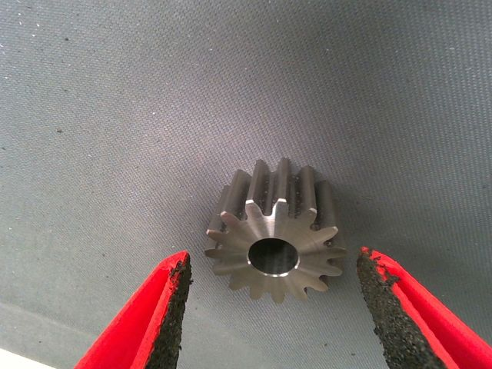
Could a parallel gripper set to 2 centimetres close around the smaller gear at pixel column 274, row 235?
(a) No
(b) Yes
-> (a) No
